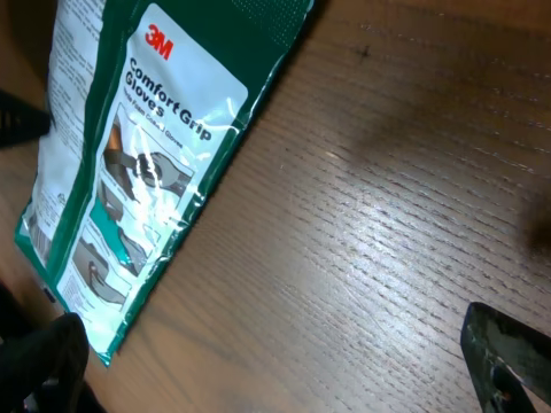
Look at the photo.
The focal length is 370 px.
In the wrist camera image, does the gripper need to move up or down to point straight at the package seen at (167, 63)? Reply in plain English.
Nudge it up.
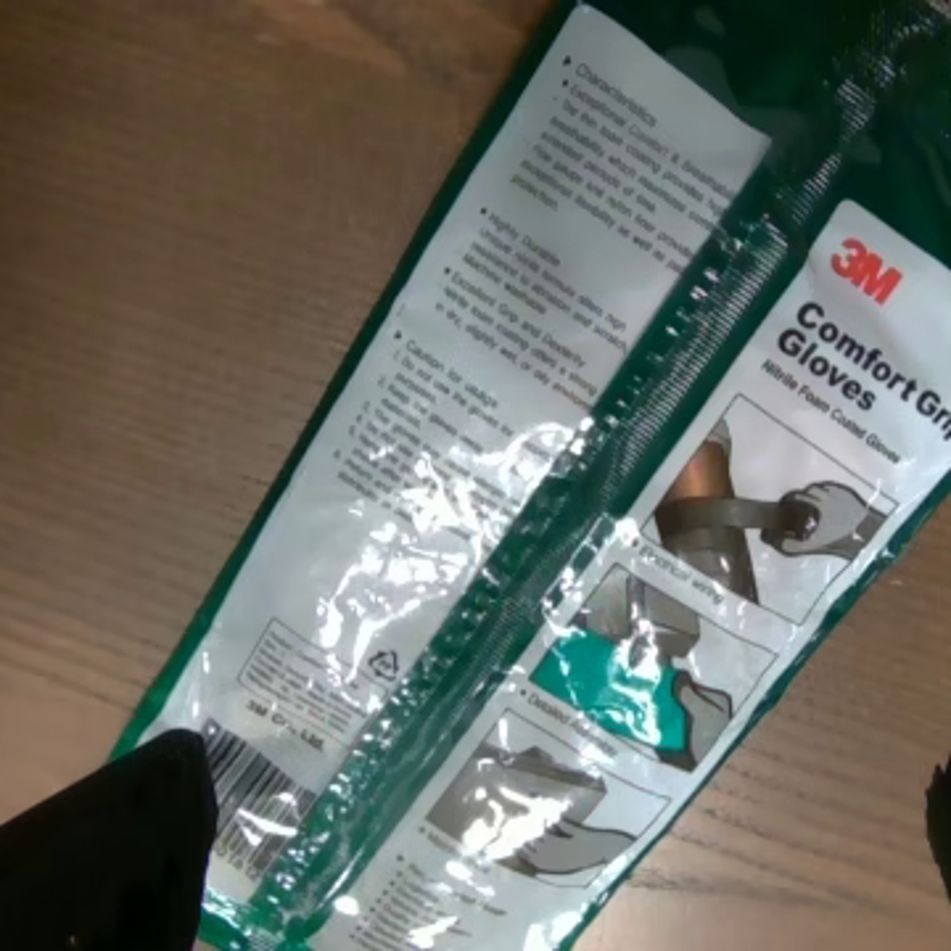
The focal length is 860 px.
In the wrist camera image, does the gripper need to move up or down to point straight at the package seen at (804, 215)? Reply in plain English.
Nudge it up.
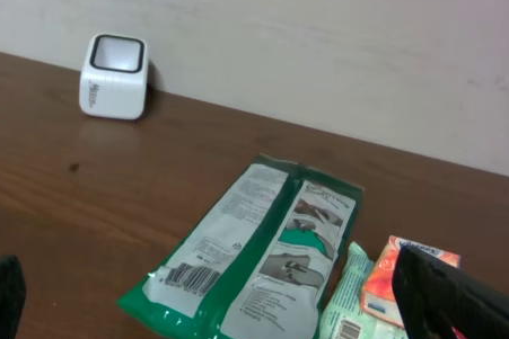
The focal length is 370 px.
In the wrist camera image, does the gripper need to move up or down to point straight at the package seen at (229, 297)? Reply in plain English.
Nudge it down.
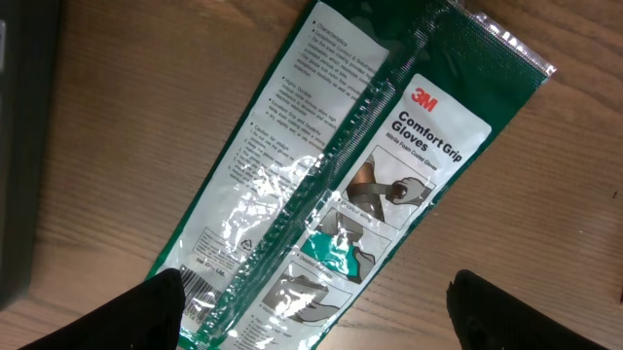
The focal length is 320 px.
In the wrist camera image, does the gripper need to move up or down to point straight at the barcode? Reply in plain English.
Nudge it down.
